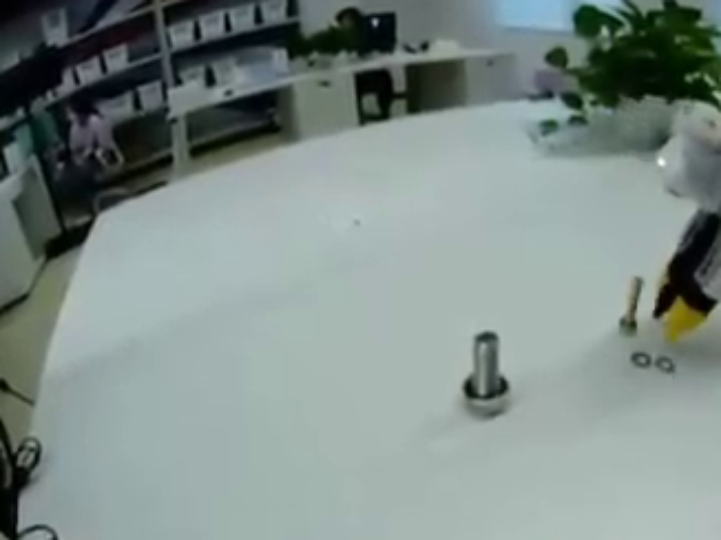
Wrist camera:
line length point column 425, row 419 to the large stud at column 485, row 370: 6.4 centimeters.
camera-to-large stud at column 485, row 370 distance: 33.1 centimeters.
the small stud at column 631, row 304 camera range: 38.9 centimeters.
